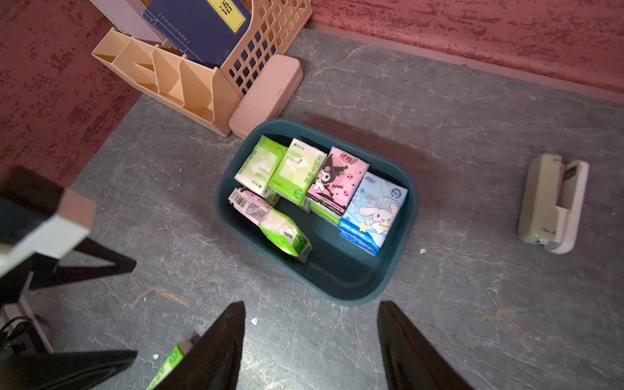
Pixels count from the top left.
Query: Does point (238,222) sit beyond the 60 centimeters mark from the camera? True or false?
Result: false
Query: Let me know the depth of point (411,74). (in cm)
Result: Depth: 36.4 centimeters.
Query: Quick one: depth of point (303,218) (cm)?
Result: Depth: 32.6 centimeters.
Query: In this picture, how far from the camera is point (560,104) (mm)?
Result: Around 296 millimeters.
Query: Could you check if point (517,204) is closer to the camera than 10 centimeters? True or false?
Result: false
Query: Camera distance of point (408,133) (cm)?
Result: Around 33.4 centimeters.
